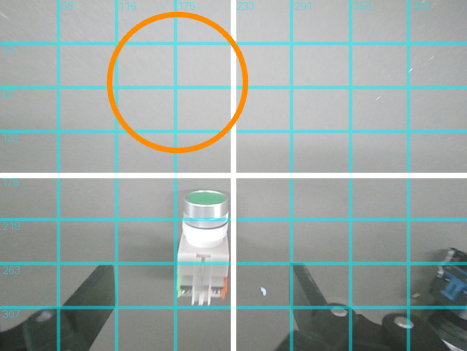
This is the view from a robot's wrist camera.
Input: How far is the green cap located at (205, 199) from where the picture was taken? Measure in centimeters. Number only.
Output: 18.3
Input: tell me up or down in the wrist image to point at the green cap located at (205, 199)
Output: up
